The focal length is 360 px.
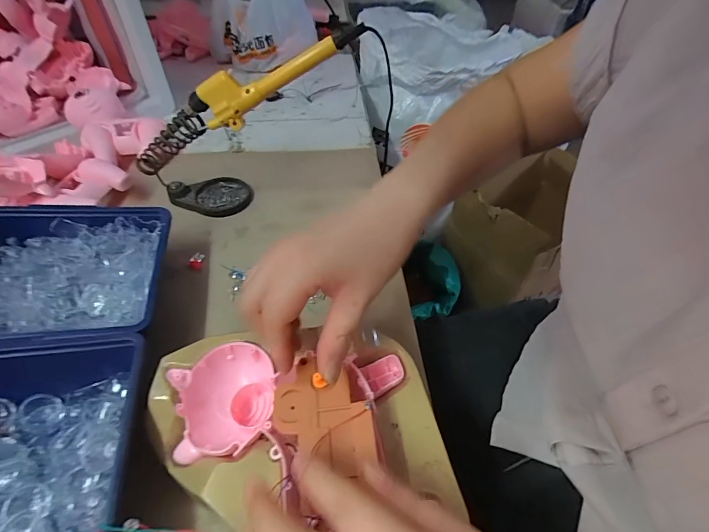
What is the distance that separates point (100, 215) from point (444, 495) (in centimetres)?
36.5

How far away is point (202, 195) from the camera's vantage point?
0.45 meters

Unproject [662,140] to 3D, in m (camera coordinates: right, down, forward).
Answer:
(0.161, -0.066, 0.189)

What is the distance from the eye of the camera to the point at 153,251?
0.32 m

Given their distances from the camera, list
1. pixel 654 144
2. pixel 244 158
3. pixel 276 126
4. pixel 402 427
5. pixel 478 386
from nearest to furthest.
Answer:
pixel 654 144 → pixel 402 427 → pixel 478 386 → pixel 244 158 → pixel 276 126

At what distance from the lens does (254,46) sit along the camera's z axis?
69.8cm

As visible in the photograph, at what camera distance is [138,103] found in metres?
0.60

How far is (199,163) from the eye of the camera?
0.49 m

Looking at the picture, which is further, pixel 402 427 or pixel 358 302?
pixel 402 427

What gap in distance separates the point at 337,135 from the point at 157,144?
283mm

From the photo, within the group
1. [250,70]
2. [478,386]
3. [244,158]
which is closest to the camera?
[478,386]

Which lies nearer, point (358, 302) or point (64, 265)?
point (358, 302)

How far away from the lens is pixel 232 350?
0.27 m

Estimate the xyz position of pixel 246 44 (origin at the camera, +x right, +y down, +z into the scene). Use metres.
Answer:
(-0.212, -0.433, 0.706)

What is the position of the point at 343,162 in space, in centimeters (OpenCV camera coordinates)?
(-1.5, -14.1, 49.3)

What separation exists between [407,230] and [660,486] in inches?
6.79

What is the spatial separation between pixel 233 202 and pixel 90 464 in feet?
0.97

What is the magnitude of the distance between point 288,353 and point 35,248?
0.28m

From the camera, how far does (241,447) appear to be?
21.6cm

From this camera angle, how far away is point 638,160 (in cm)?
20.2

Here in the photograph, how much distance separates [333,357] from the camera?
0.672ft

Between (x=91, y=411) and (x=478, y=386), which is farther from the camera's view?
(x=478, y=386)

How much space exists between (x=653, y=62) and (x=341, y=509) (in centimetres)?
27.2
